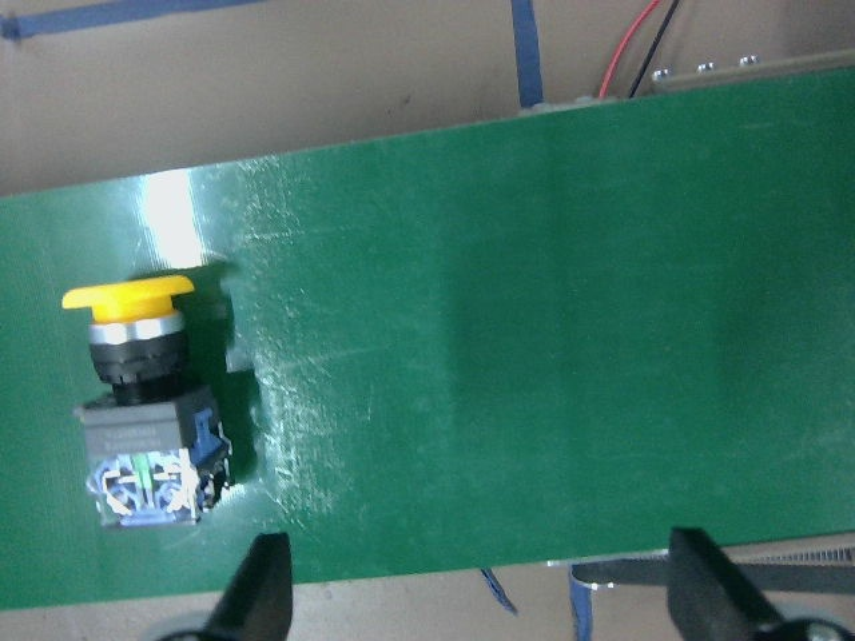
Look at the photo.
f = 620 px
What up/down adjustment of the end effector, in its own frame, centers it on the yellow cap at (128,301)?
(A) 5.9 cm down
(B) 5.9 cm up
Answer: B
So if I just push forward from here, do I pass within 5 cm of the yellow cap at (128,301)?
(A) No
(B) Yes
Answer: A
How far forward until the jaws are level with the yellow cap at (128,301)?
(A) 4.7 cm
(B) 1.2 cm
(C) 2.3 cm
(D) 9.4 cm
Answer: A
